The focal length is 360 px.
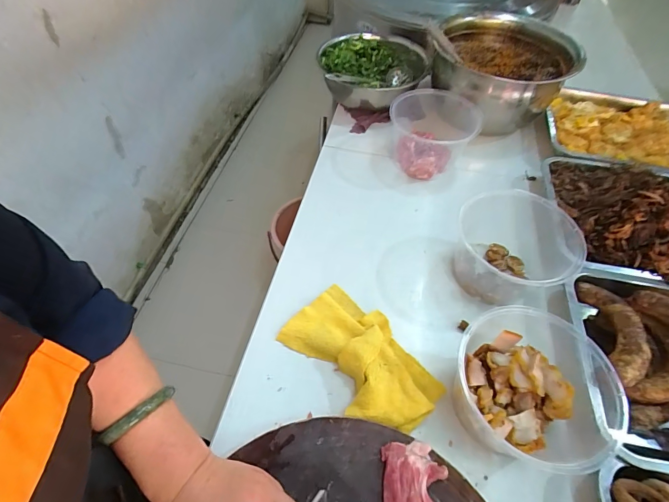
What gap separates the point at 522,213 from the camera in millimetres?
574

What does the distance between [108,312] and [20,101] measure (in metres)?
0.834

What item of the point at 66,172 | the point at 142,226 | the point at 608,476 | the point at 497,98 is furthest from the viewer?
the point at 142,226

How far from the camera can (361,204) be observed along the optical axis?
68.1 cm

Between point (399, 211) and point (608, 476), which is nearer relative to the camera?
point (608, 476)

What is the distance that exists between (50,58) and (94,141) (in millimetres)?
251

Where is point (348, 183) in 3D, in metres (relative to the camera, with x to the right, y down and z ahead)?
(0.028, -0.136, 0.720)

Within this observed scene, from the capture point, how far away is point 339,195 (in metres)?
0.699

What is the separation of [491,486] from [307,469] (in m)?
0.215

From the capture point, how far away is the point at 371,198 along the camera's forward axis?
0.691 m

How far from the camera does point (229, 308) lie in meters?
1.569

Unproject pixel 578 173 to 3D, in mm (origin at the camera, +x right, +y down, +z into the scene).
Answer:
(454, -145, 665)

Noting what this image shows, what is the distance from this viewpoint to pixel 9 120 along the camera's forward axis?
82.2cm

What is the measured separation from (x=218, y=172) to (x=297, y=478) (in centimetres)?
173.5

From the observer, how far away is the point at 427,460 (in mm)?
386

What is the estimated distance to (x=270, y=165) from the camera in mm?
1654

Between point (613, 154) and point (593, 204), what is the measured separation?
22.8 centimetres

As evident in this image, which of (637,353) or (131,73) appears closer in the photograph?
(637,353)

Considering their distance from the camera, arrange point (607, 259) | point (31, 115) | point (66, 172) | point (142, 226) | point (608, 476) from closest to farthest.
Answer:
1. point (608, 476)
2. point (607, 259)
3. point (31, 115)
4. point (66, 172)
5. point (142, 226)

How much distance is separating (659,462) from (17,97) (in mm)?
1298

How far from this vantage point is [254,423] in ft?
1.448

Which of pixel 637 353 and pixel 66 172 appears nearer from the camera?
pixel 637 353

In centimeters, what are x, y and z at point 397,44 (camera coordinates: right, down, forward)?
(16.1, -53.1, 91.7)
